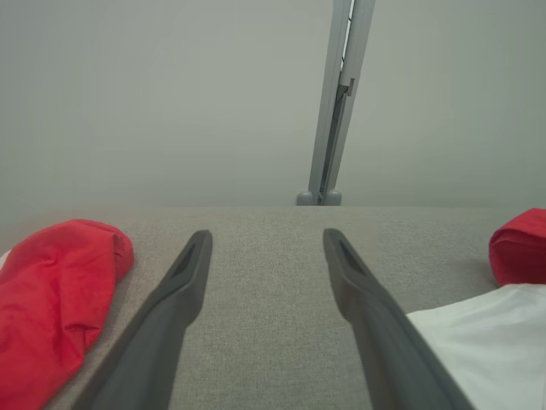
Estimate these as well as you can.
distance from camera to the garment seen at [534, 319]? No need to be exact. about 8 in
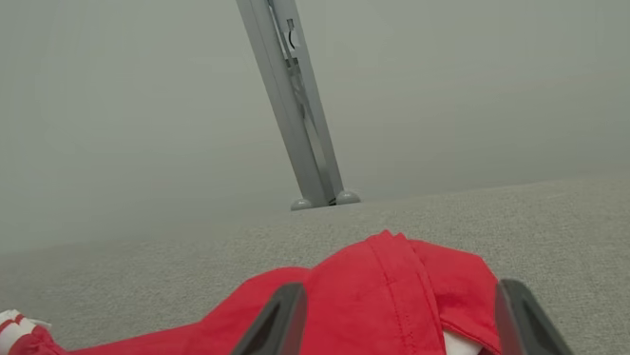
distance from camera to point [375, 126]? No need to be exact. about 28 in
